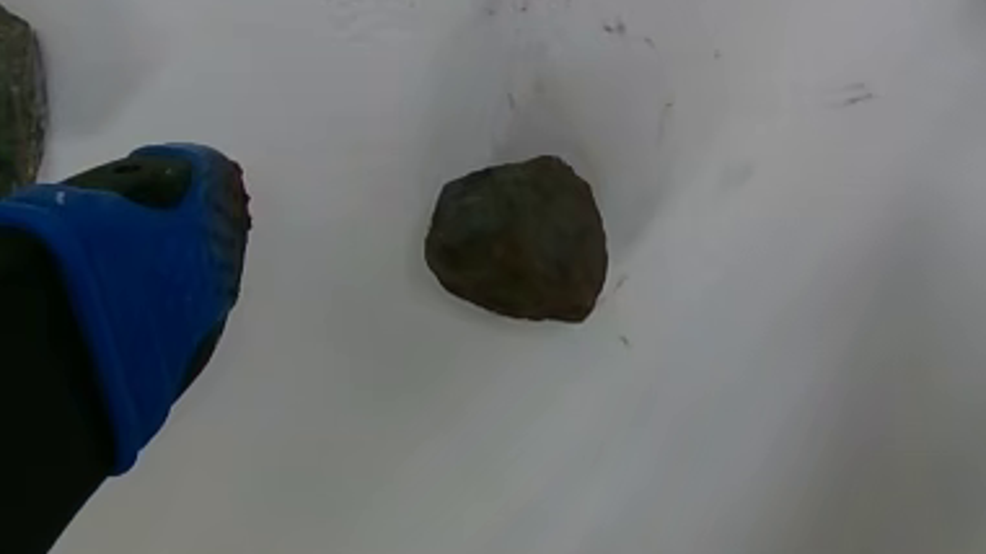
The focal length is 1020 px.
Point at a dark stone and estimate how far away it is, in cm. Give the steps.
Position in the image: (516, 242)
Opposite edges: (431, 230), (604, 242)
Size in the image = √((604 − 431)² + (242 − 230)²) = 173 px
Real size ≈ 2.4 cm
Depth = focal length × real size ÷ size in the image = 1020 × 2.4 ÷ 173 = 14.2 cm
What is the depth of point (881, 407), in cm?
16.8
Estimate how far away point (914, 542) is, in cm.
17.7
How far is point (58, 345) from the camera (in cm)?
8.2
